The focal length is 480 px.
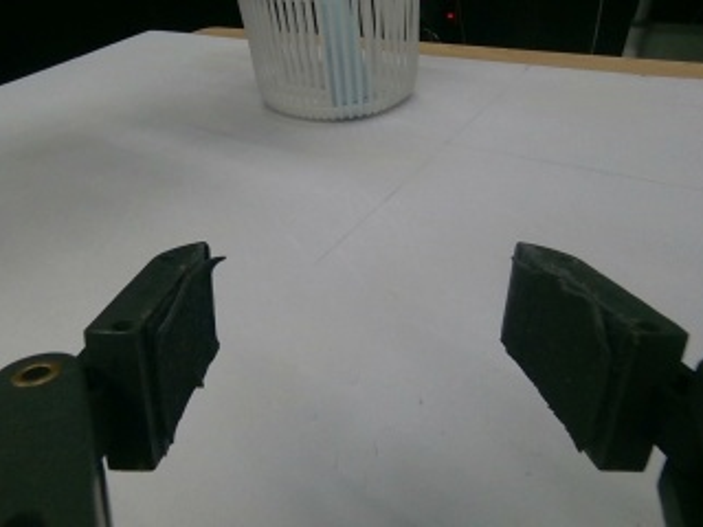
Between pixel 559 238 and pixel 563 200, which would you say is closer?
pixel 559 238

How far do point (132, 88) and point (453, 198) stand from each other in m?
0.351

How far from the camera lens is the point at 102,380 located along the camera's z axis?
6.7 centimetres

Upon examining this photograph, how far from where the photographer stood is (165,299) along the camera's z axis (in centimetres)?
7.5

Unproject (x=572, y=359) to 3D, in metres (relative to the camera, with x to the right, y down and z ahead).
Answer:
(0.037, 0.016, 0.083)

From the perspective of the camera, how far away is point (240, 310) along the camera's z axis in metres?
0.201

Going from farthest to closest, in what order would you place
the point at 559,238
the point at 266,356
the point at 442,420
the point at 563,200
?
the point at 563,200
the point at 559,238
the point at 266,356
the point at 442,420

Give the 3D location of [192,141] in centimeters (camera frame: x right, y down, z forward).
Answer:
(-11.5, -8.8, 33.7)

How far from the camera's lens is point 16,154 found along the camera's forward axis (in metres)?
0.351

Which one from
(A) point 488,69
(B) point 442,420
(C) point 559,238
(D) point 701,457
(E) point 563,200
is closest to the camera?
(D) point 701,457

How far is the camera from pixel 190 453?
153mm

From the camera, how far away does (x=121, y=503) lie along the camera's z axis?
141 millimetres

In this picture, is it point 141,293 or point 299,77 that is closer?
point 141,293

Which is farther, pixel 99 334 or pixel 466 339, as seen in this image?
pixel 466 339

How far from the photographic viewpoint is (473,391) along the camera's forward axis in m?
0.164

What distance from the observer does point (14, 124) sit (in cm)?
39.9

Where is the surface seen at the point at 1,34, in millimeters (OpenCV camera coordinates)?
(-512, -336, 662)

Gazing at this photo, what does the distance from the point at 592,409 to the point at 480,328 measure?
0.107 meters

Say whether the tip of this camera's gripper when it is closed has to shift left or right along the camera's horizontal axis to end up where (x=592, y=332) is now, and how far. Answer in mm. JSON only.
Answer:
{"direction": "right", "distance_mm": 36}

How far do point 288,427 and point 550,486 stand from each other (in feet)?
0.263

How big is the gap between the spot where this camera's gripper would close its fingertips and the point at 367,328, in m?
0.079

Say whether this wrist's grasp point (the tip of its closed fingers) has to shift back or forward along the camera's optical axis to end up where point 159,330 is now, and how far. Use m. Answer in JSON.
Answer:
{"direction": "back", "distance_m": 0.043}

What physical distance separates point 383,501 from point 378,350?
5.5 centimetres

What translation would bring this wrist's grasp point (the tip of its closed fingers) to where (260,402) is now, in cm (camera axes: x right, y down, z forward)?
(-3.4, 4.3, 5.3)

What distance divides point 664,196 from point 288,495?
0.218 m

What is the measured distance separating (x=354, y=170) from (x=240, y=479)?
0.188 metres

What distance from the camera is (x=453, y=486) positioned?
0.141 meters
